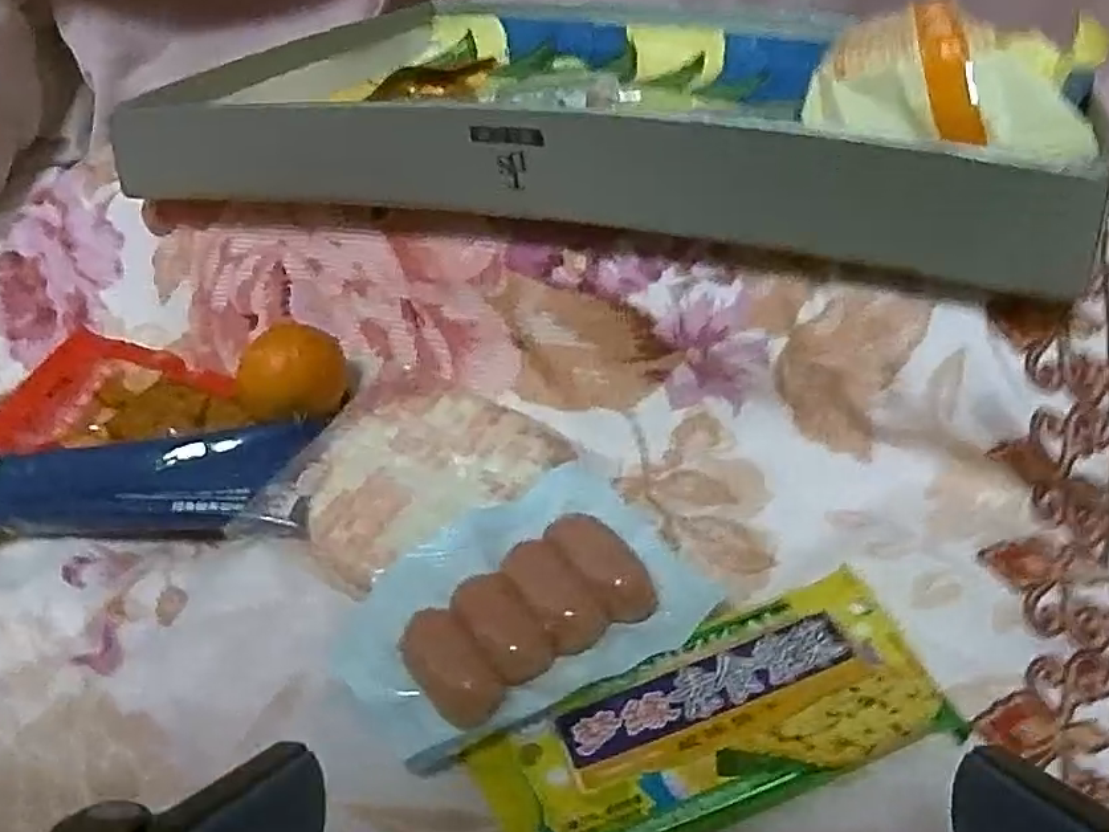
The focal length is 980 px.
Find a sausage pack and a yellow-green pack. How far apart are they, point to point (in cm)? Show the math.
Sausage pack: at (529, 624), depth ≈ 23.8 cm
Yellow-green pack: at (721, 737), depth ≈ 21.9 cm
Offset in the image plane ≈ 5.1 cm
Depth offset = 23.8 - 21.9 = 1.9 cm
Straight-line distance = sqrt(offset in the image plane^2 + depth offset^2) = sqrt(5.1^2 + 1.9^2) = 5.4 cm
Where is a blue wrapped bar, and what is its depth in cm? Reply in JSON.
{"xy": [138, 492], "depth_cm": 28.2}
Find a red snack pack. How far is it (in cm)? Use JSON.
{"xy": [98, 399], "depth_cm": 34.3}
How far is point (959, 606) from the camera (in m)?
0.250
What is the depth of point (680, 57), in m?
0.471
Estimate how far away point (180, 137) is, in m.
0.310
